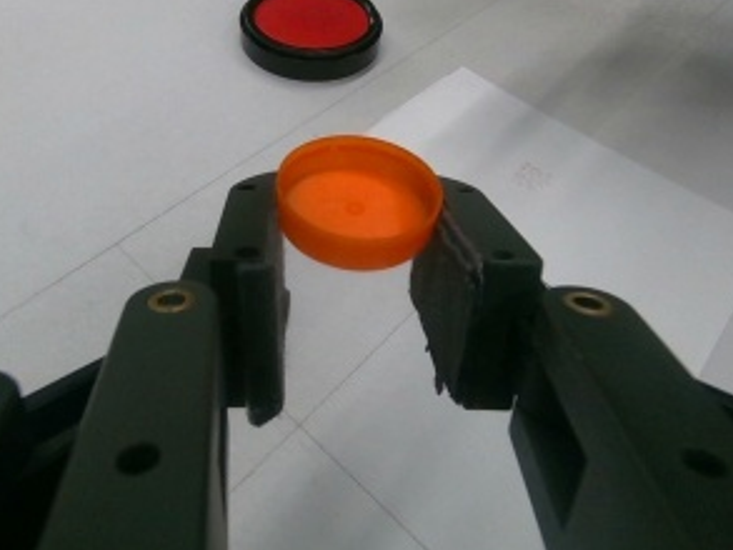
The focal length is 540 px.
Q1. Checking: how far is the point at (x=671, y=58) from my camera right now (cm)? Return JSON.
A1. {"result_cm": 29.5}

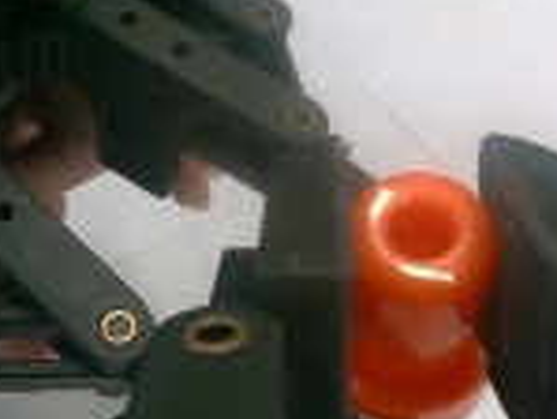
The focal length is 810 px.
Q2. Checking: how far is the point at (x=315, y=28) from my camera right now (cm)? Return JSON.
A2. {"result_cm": 39.8}

